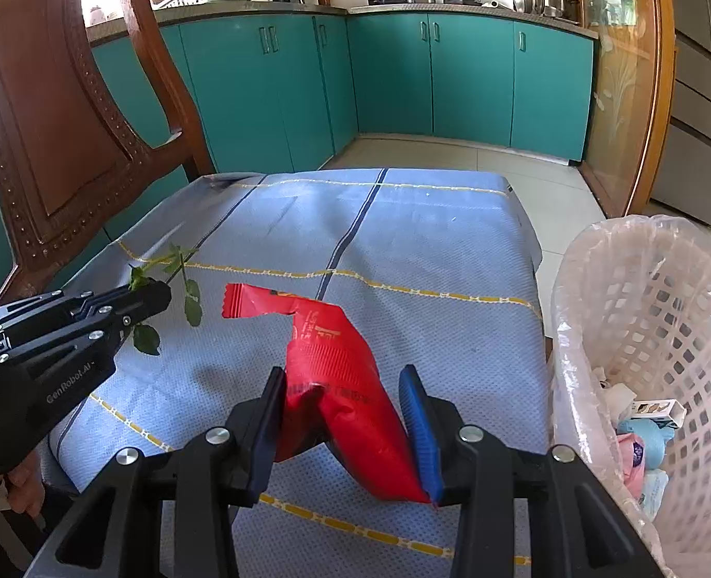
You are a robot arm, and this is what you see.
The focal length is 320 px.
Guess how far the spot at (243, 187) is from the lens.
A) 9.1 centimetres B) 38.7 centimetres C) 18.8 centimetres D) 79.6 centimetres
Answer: B
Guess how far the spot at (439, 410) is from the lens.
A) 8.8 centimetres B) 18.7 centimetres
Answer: A
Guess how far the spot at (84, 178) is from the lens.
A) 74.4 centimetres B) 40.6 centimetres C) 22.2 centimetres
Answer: C
